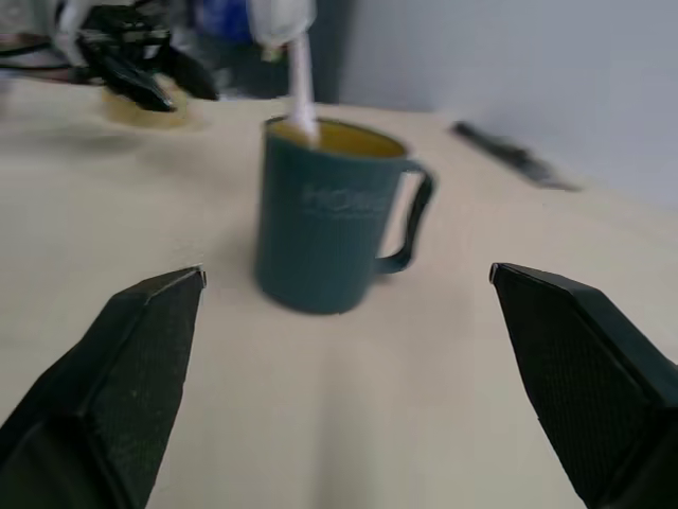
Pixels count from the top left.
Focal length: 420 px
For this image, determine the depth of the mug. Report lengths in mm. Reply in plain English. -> Maybe 201 mm.
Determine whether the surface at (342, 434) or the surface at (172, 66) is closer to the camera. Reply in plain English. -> Pretty sure it's the surface at (342, 434).
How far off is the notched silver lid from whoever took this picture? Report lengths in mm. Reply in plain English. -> I can't spot any notched silver lid.
